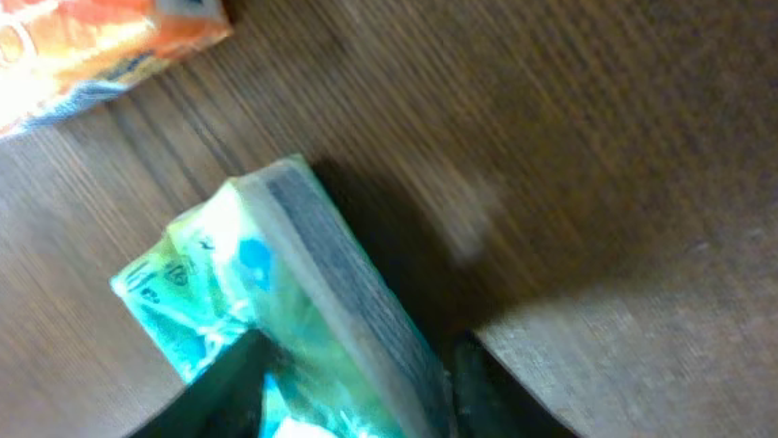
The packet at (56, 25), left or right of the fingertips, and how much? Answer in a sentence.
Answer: The side-to-side move that centers the gripper on the packet at (56, 25) is 0.055 m left.
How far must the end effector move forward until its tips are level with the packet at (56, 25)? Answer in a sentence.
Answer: The gripper's remaining advance to be level with the packet at (56, 25) is 0.015 m.
